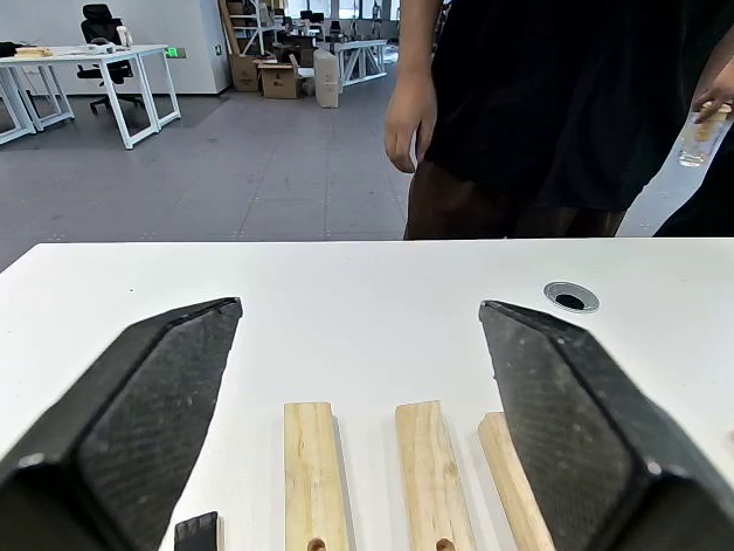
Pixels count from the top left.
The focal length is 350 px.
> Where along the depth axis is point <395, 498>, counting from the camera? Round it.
~23cm
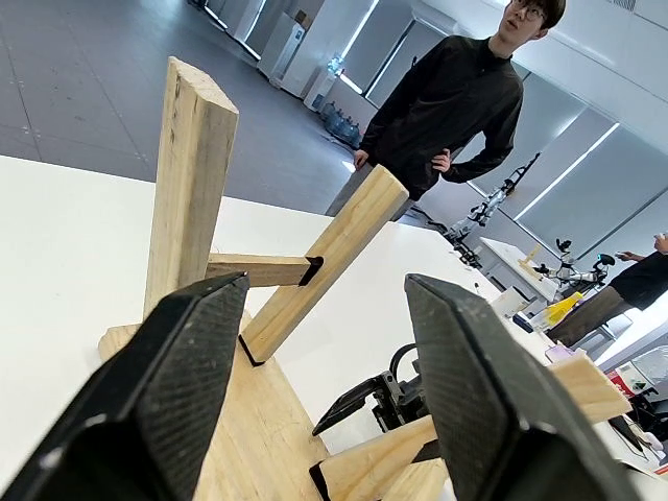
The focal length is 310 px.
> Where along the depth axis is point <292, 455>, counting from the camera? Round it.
~27cm
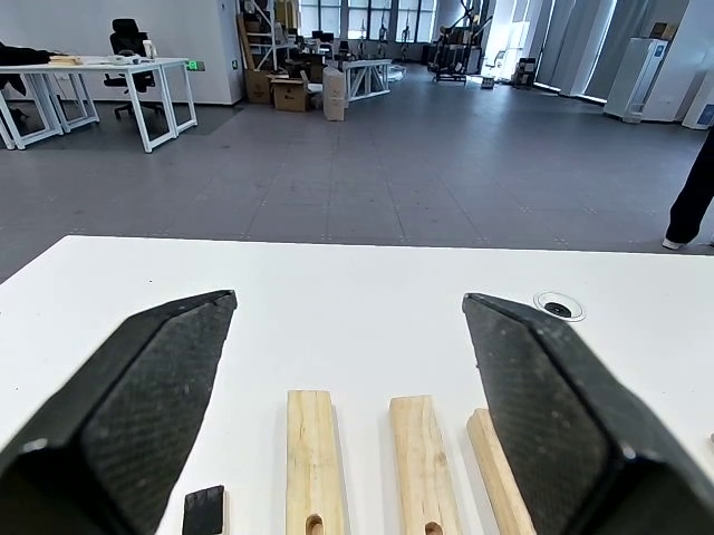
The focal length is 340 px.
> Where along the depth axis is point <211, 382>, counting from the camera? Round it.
~9cm
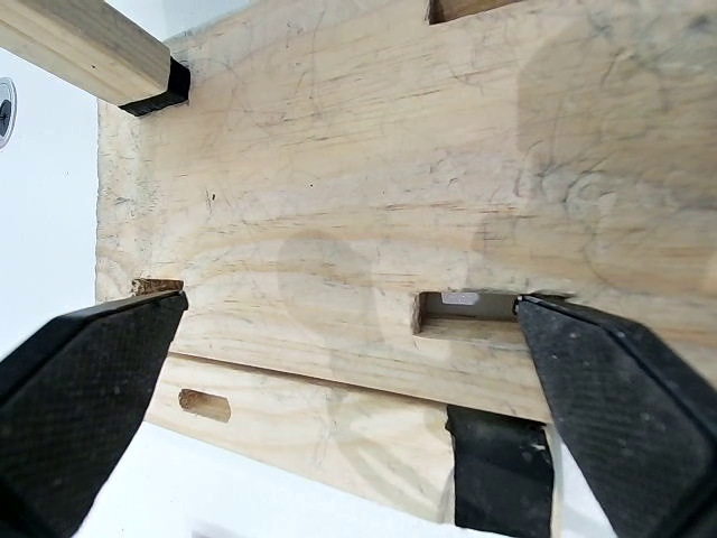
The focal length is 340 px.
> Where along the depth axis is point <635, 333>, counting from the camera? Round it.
~7cm
